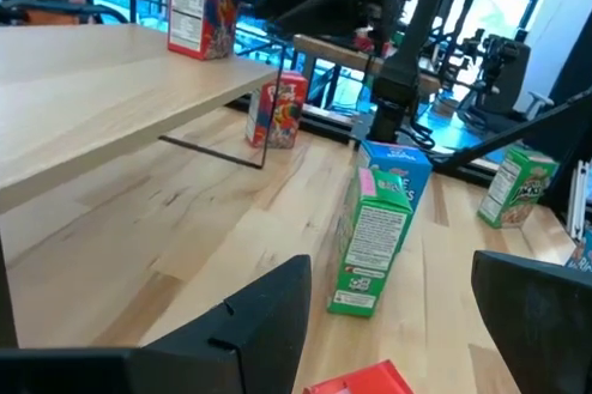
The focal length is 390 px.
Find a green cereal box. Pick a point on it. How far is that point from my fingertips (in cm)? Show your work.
Where the fingertips would meet: pixel (391, 272), depth ≈ 11.0 cm
Green cereal box: pixel (373, 222), depth ≈ 31.0 cm
Ahead = object depth - fingertip depth = 31.0 - 11.0 = 20.0 cm
Right of the fingertips ≈ 0.4 cm
Down from the fingertips ≈ -0.5 cm
Distance = √(ahead² + right² + down²) = √(20.0² + 0.4² + (-0.5)²) = 20.0 cm
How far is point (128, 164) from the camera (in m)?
0.481
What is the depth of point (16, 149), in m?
0.181
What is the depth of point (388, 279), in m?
0.429
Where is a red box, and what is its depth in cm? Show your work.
Location: (203, 2)
Edges: (169, 19), (235, 23)
Size in pixels = √((235 - 169)² + (23 - 19)²) = 66 px
Physical size ≈ 7.0 cm
Depth = focal length · physical size / size in pixels = 390 · 7.0 / 66 = 41.4 cm
